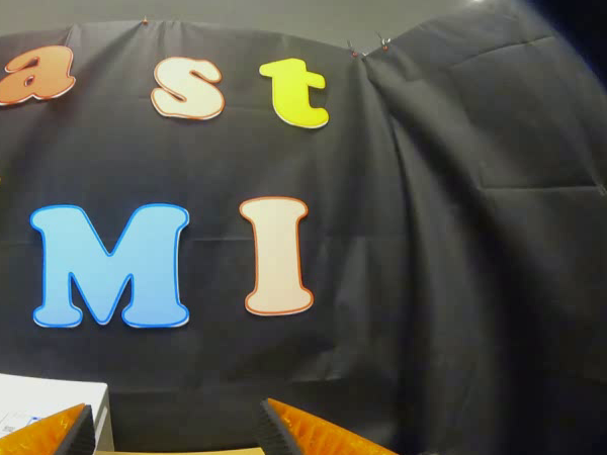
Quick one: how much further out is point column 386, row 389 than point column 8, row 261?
29.3 cm

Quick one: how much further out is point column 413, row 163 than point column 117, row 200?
24.7 cm

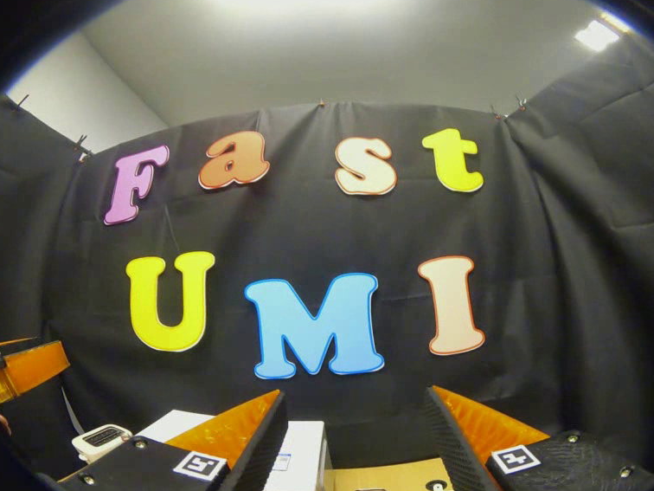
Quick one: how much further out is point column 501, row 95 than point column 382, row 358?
103.3 cm

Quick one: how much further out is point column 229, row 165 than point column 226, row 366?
16.4 cm

